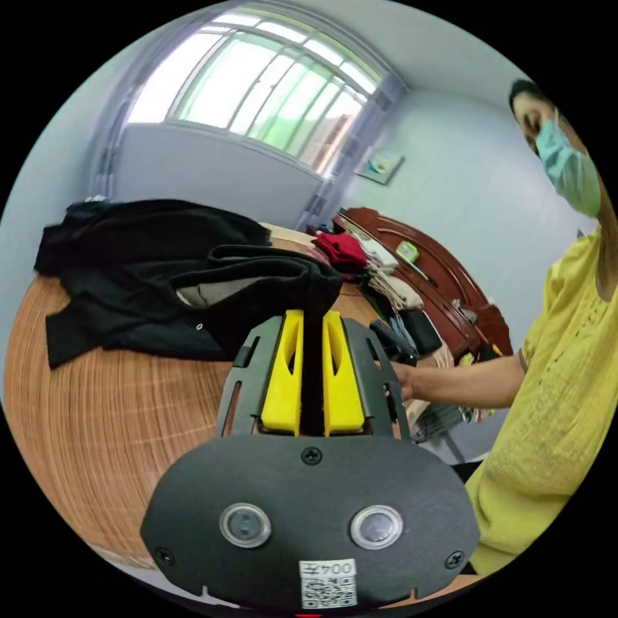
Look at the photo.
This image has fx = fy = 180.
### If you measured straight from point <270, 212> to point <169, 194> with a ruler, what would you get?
4.4 feet.

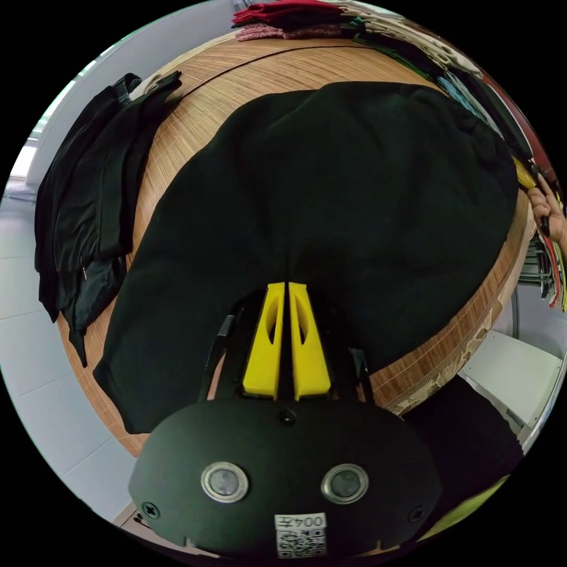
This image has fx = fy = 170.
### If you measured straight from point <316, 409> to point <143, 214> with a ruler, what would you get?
1.3 feet.

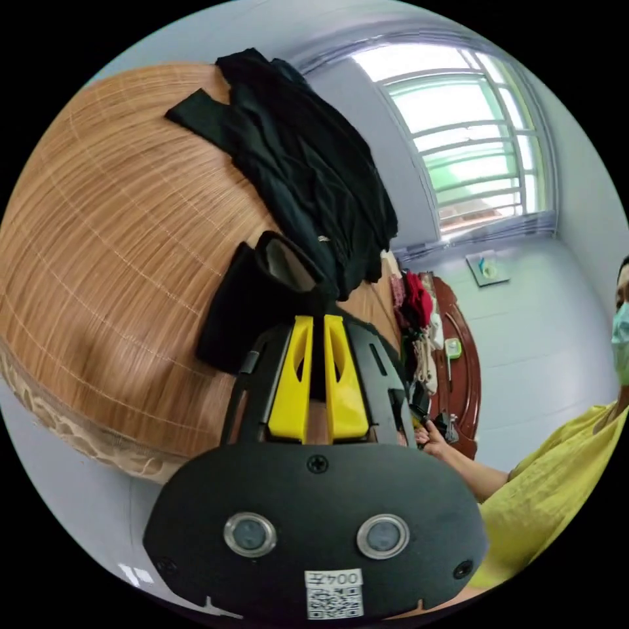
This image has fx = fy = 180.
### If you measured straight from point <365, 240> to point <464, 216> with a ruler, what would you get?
9.3 feet.

